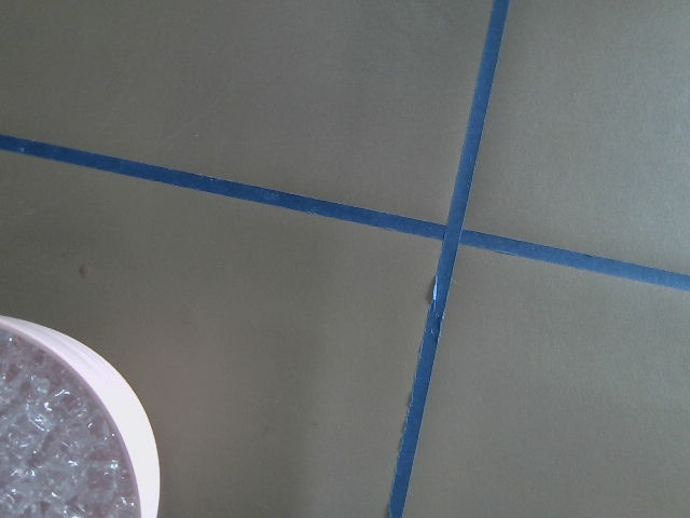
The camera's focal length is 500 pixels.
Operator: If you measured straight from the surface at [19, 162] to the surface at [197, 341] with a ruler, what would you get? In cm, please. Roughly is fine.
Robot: 17 cm or so.
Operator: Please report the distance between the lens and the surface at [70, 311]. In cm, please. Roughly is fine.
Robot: Roughly 33 cm from the viewpoint.
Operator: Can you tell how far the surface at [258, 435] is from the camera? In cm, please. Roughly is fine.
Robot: 33 cm or so.
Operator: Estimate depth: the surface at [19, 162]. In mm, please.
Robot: Close to 330 mm.
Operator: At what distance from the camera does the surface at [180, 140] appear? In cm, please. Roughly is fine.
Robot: Its depth is about 33 cm.
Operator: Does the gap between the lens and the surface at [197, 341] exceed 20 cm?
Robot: yes
